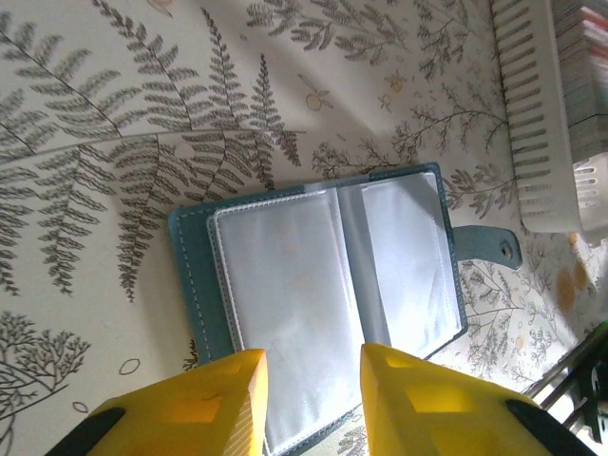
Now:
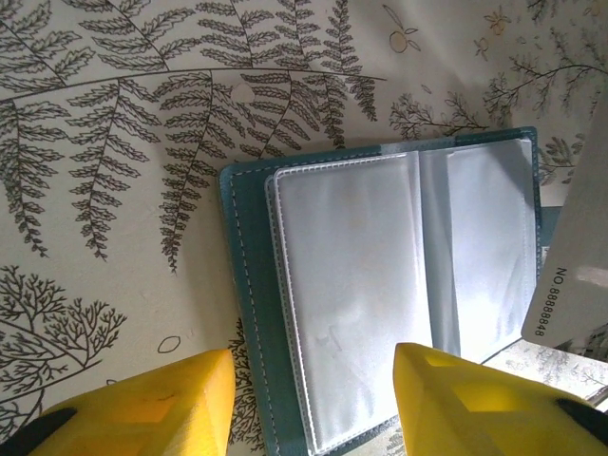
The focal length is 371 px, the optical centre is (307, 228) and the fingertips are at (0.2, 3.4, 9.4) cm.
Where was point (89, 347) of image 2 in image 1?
[57, 373]
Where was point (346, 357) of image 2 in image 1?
[289, 366]
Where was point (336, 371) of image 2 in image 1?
[282, 380]
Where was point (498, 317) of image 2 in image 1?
[425, 325]
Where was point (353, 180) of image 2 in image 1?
[283, 215]
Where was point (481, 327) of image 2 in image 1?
[410, 334]
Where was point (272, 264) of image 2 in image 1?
[217, 290]
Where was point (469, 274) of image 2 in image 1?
[394, 288]
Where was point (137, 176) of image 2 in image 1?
[97, 223]
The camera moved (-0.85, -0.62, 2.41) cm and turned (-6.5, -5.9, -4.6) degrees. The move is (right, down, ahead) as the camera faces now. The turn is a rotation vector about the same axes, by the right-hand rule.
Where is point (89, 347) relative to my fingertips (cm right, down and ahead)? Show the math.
Same point in image 1: (57, 373)
Lens distortion: small
With the camera's turn undone = (57, 373) rotated by (6.5, 5.9, 4.6) degrees = (108, 302)
Shift in y = 302 - 347 = -45 px
Pixels from centre = 302 - 228 = 74 px
Depth = (focal length * move down - pixels from centre * move ahead) / shift = (371 * (-0.62) - 74 * 2.41) / (-45) = (-230.02 - 178.34) / (-45) = -408.36 / (-45) = 9.1 cm
Right of the camera = (x - centre x) * depth / focal length = (89 - 307) * 9.1 / 371 = -5.3 cm
Down from the camera = (y - centre y) * depth / focal length = (347 - 228) * 9.1 / 371 = 2.9 cm
From the fingertips = (right, down, depth) - fingertips = (-5.3, 2.9, 9.1) - (0.2, 3.4, 9.4) = (-5.5, -0.5, -0.3) cm
Would closing now pinch that exact spot? no
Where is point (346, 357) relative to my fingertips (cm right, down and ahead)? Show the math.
Same point in image 1: (289, 366)
Lens distortion: small
With the camera's turn undone = (289, 366) rotated by (6.5, 5.9, 4.6) degrees = (318, 319)
Shift in y = 319 - 357 = -38 px
Pixels from centre = 319 - 228 = 91 px
Depth = (focal length * move down - pixels from centre * move ahead) / shift = (371 * (-0.62) - 91 * 2.41) / (-38) = (-230.02 - 219.31) / (-38) = -449.33 / (-38) = 11.8 cm
Right of the camera = (x - centre x) * depth / focal length = (346 - 307) * 11.8 / 371 = 1.2 cm
Down from the camera = (y - centre y) * depth / focal length = (357 - 228) * 11.8 / 371 = 4.1 cm
From the fingertips = (right, down, depth) - fingertips = (1.2, 4.1, 11.8) - (0.2, 3.4, 9.4) = (1.0, 0.7, 2.4) cm
Would closing now pinch that exact spot? no
